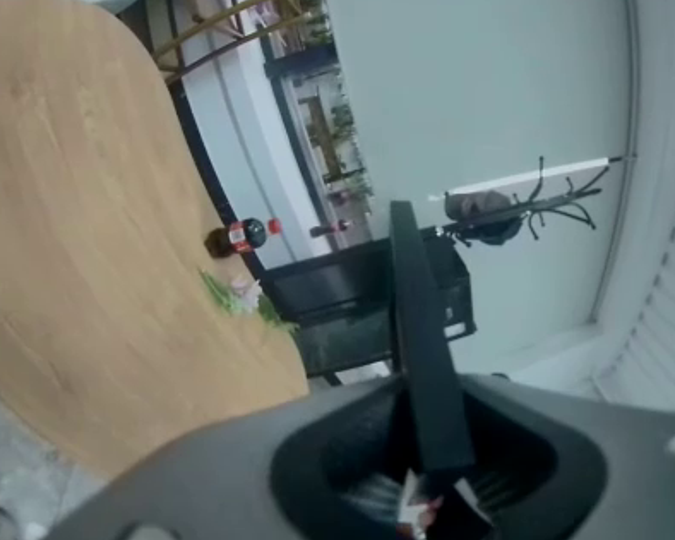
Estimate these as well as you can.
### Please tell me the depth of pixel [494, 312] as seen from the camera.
About 1.685m.

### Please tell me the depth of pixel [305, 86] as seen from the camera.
About 1.175m.

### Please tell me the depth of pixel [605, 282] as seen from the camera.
About 1.426m.

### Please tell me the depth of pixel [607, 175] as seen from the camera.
About 0.989m.

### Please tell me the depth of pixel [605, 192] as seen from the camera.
About 1.051m.

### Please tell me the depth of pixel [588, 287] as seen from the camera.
About 1.491m.

